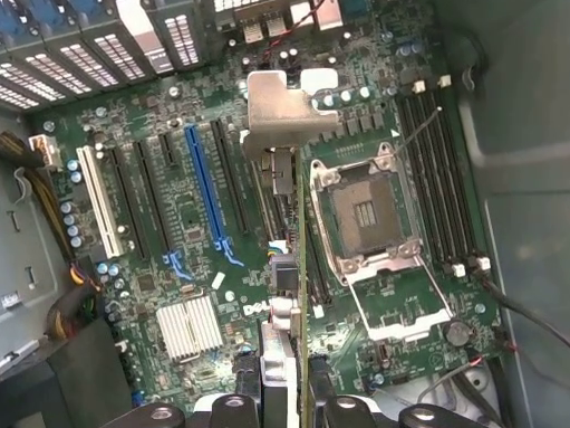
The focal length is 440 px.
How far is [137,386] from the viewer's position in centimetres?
34.0

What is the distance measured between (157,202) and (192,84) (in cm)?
9.5

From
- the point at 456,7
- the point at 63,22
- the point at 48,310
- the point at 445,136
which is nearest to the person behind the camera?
the point at 63,22

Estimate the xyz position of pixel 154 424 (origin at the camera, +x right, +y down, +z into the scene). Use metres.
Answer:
(-0.029, 0.046, 0.092)

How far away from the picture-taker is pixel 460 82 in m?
0.350

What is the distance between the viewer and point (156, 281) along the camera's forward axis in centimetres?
34.0

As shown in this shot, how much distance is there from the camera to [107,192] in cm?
33.2

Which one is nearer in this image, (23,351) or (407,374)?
(23,351)

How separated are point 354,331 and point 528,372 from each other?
0.140 m

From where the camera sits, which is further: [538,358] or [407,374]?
[407,374]

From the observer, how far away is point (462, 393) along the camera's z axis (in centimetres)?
38.6

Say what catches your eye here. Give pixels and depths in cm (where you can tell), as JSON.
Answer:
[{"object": "processor socket", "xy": [364, 216], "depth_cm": 35.3}, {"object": "gpu", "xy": [279, 108]}]

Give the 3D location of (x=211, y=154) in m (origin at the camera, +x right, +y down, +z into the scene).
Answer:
(-0.057, -0.045, 0.340)

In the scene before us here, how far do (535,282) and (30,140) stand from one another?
373 millimetres

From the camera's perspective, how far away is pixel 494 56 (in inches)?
12.09

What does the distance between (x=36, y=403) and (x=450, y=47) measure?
36.7 cm

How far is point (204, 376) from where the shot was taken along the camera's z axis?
1.130 feet

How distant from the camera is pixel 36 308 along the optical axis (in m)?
0.270
